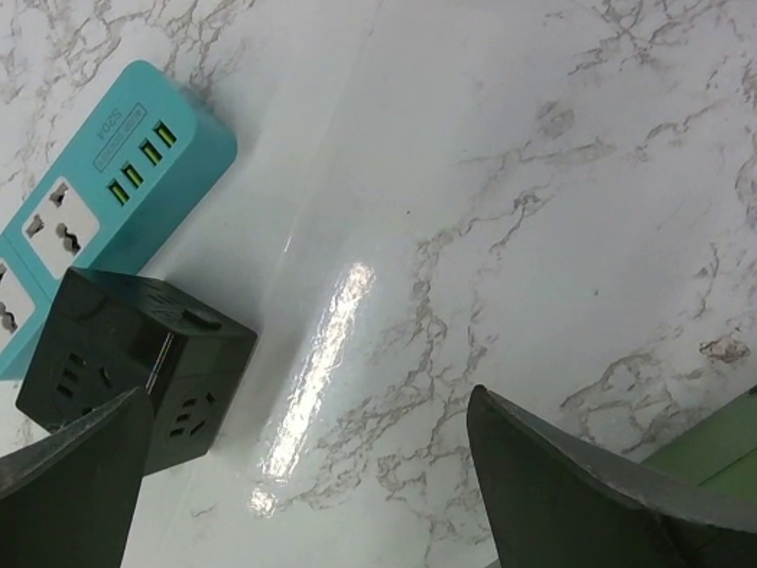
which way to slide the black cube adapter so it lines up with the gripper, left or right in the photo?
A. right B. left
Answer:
A.
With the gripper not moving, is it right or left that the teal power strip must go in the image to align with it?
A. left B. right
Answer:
B.
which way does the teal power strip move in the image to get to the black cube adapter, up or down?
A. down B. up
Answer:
A.
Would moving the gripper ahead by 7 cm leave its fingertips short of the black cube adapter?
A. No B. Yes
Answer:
A.
